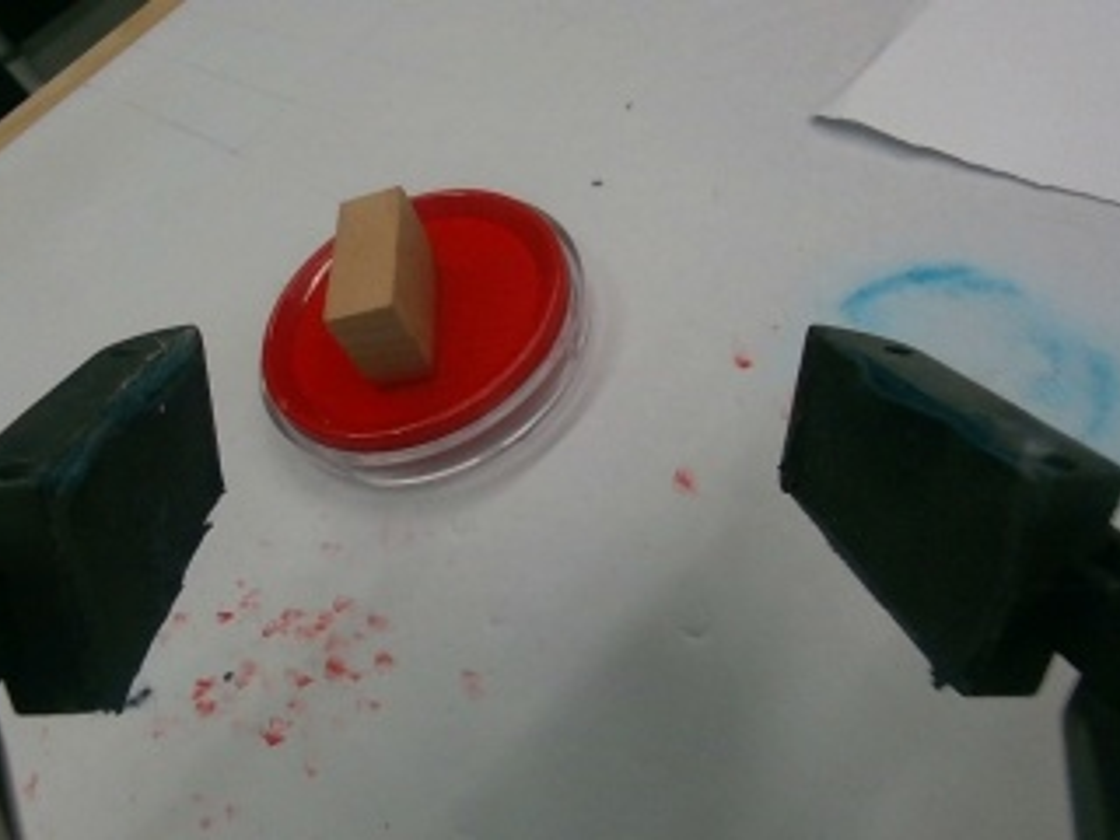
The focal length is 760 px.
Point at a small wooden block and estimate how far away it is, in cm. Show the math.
Position in the image: (383, 274)
Opposite edges: (379, 194), (379, 383)
Size in the image = 383 - 194 = 189 px
Actual size ≈ 4.0 cm
Depth = focal length × actual size / size in the image = 760 × 4.0 / 189 = 16.1 cm
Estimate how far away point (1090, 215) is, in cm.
14.6
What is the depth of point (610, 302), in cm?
17.6
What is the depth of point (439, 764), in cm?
13.1
